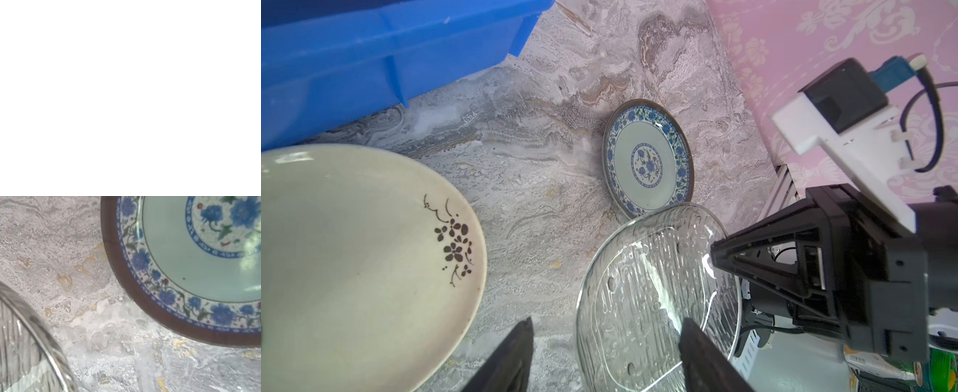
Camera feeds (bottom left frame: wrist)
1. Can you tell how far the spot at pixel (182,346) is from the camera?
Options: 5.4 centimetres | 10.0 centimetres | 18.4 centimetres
18.4 centimetres
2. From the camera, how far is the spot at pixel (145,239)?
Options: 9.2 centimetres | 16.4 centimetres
16.4 centimetres
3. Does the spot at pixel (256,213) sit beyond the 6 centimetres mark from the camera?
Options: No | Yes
Yes
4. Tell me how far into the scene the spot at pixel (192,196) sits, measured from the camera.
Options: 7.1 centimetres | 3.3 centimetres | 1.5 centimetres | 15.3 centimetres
15.3 centimetres
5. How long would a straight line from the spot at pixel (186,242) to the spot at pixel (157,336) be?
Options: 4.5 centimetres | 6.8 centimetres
6.8 centimetres
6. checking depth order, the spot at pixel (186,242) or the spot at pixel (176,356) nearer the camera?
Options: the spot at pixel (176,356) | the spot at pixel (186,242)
the spot at pixel (186,242)
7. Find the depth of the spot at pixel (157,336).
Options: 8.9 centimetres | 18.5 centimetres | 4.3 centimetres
18.5 centimetres
